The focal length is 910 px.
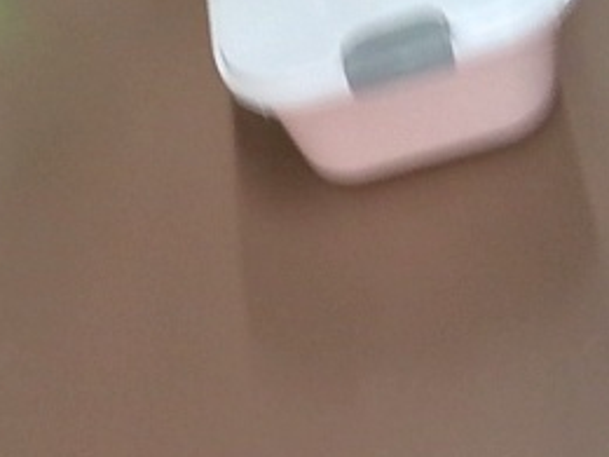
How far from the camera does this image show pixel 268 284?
0.703 metres

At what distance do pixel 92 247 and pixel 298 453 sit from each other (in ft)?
0.892

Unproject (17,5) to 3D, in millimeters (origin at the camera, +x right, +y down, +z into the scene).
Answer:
(-302, -231, 966)

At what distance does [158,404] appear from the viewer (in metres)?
0.680

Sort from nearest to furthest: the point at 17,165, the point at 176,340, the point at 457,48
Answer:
the point at 457,48
the point at 176,340
the point at 17,165

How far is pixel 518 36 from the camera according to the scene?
57.9cm

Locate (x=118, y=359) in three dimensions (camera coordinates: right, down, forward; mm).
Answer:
(-149, 105, 711)

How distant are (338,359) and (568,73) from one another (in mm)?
276

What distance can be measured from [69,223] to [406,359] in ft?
1.102

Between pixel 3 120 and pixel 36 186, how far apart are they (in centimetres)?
9.9

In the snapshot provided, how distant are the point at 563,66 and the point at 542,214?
127 mm

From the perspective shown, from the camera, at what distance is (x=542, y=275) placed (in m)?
0.641

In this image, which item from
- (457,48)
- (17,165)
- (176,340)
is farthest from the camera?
(17,165)

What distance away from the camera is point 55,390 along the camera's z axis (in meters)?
0.715

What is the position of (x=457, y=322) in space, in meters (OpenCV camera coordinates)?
(0.106, 0.067, 0.642)

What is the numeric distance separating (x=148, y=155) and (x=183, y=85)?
75 millimetres

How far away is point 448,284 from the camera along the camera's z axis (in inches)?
25.92

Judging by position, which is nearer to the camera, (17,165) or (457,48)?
(457,48)

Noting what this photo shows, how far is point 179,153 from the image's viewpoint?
798 mm

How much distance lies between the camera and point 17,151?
0.863 metres

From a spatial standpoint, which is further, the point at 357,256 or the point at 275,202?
the point at 275,202

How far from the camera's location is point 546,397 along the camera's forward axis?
1.958 feet

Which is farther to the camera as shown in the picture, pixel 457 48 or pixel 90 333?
pixel 90 333
